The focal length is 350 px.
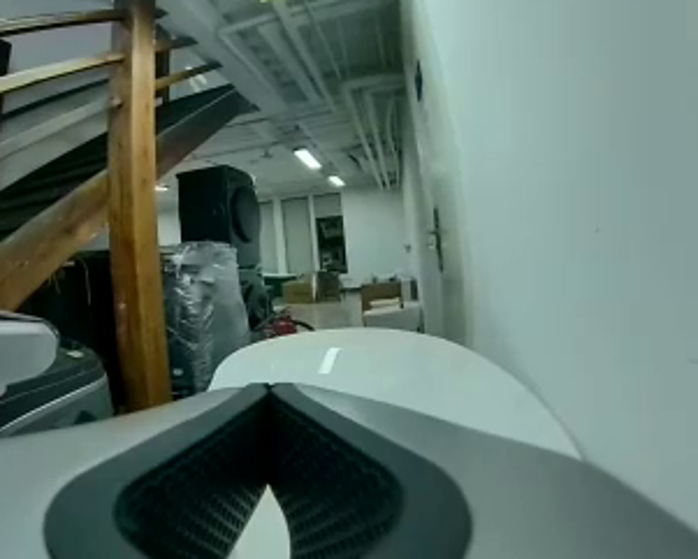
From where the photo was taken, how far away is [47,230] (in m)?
0.89

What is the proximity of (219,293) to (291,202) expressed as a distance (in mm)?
2578

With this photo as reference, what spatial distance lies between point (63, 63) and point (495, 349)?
1540 millimetres

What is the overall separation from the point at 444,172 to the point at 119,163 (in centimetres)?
126.2

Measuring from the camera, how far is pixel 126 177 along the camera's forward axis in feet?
3.69

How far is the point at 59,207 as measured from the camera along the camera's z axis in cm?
93.1

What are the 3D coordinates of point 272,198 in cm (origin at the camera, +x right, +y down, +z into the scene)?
(-87.6, -93.6, 392.7)

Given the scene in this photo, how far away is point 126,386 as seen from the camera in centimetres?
122.3

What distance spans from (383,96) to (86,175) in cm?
224.7

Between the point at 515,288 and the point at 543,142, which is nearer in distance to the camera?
the point at 543,142

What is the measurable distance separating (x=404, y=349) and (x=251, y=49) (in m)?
2.28

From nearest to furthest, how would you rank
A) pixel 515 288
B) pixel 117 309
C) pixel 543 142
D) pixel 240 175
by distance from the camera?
1. pixel 543 142
2. pixel 515 288
3. pixel 117 309
4. pixel 240 175

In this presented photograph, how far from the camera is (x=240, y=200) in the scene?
252.8 centimetres

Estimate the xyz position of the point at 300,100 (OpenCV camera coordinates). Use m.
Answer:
(-0.384, -1.535, 2.762)

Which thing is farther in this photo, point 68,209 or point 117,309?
point 117,309

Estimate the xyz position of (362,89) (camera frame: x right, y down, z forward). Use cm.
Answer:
(14.3, -139.9, 239.6)

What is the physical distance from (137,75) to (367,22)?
1.41 metres

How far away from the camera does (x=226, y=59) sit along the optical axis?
6.072 ft

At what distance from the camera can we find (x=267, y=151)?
10.622ft

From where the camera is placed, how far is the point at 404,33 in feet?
5.06

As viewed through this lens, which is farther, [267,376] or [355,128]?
[355,128]

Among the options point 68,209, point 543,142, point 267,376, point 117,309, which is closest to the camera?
point 543,142

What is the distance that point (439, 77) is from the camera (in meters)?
0.98
